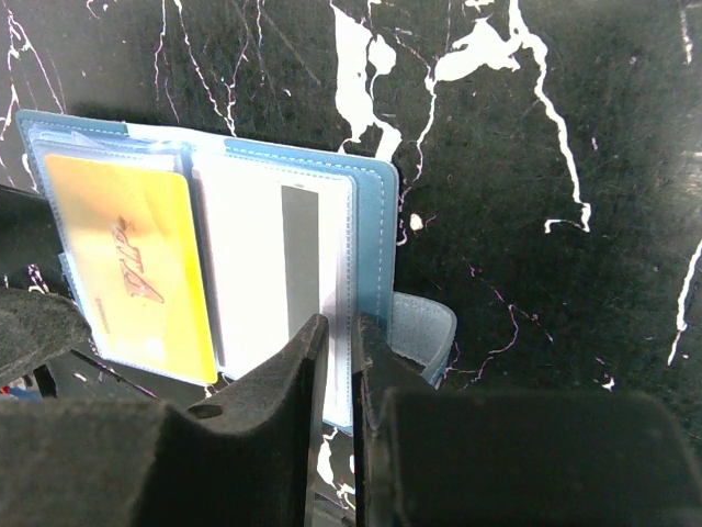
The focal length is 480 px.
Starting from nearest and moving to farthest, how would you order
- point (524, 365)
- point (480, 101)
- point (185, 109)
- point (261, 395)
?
point (261, 395) < point (480, 101) < point (524, 365) < point (185, 109)

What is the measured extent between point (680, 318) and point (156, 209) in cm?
14.9

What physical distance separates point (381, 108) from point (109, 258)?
0.113 m

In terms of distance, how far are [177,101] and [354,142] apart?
67mm

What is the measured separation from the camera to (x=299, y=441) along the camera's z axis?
98mm

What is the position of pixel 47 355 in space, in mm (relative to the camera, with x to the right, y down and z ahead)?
(-76, 23, 120)

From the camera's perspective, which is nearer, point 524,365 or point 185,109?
point 524,365

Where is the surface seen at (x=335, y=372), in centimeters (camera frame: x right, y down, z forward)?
(-0.5, 3.8, 16.4)

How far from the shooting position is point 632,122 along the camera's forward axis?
96 millimetres

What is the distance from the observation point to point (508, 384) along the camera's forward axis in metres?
0.139

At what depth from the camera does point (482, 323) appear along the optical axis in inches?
5.29

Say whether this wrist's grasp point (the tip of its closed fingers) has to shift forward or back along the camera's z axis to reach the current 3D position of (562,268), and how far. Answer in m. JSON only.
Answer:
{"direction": "back", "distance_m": 0.033}

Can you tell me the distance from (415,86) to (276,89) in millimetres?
42

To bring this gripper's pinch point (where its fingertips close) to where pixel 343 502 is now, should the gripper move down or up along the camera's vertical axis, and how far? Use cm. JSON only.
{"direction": "down", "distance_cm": 8.7}

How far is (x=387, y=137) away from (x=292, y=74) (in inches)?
1.29

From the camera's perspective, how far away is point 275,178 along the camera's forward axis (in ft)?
0.460

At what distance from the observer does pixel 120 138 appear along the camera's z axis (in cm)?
15.9

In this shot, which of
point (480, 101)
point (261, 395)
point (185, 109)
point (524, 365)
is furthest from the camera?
point (185, 109)

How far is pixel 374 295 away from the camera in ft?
0.467

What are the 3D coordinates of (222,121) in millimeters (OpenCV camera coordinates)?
(-41, -45, 151)

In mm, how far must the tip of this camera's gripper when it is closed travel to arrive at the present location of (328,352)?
13

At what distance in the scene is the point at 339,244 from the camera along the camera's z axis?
0.458 ft

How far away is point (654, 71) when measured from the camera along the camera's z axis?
9.1 cm

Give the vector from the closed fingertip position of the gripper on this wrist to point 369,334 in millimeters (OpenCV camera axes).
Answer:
(9, -1, -28)

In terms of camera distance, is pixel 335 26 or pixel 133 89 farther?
pixel 133 89

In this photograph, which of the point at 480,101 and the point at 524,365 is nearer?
the point at 480,101
